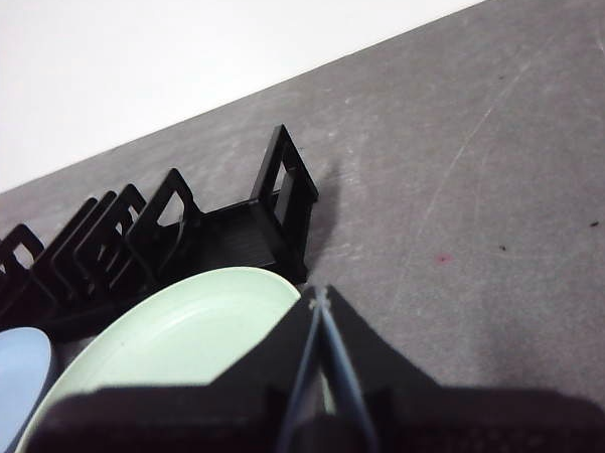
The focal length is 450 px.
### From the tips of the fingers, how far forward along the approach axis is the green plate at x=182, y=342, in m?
0.142 m

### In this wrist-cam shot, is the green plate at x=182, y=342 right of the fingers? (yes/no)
No

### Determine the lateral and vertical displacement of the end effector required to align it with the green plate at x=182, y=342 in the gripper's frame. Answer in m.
0.094 m to the left and 0.125 m down

